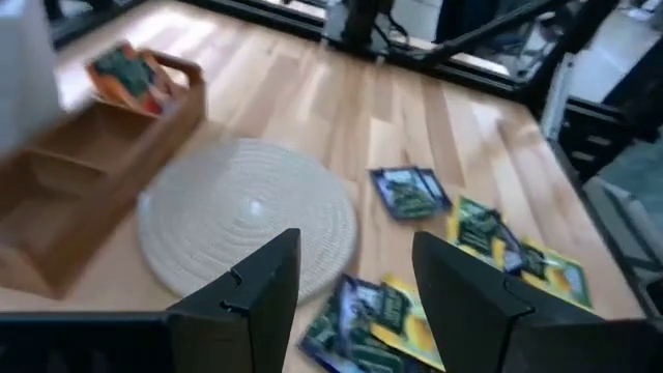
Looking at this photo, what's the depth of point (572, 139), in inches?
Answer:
27.0 inches
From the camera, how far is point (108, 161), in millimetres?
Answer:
308 millimetres
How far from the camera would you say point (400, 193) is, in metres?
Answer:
0.381 metres
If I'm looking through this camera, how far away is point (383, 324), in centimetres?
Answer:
26.3 centimetres
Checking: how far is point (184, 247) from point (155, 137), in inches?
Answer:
4.0 inches
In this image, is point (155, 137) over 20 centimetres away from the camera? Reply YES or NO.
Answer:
YES
